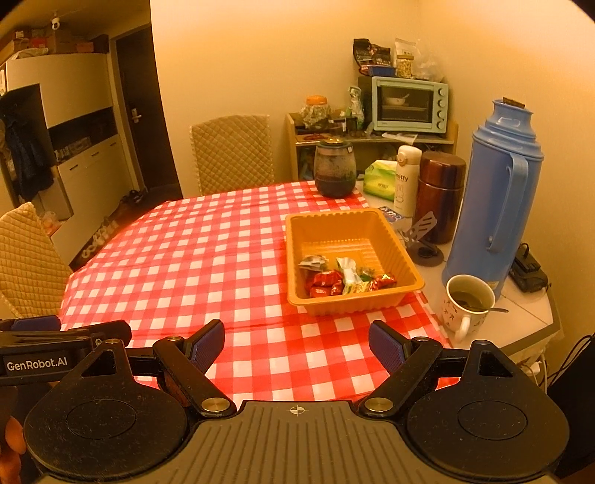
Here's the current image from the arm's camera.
If you spun the picture half a turn, which of the snacks or the blue flask would sit higher in the frame?
A. the snacks
B. the blue flask
A. the snacks
If you set aside whichever of the blue flask and the snacks is farther from the camera, is the snacks what remains?
A. no
B. yes
A. no
With pixel x increasing to the right, is the image centre's x minus the blue flask's x-coordinate positive or negative?
A. positive
B. negative
B. negative
Passing an item from the spot of the blue flask to the spot of the snacks, which image direction does it move: left or right?
A. left
B. right
A. left
Subtracting the camera distance of the snacks from that of the blue flask, is the result positive or negative?
A. negative
B. positive
A. negative
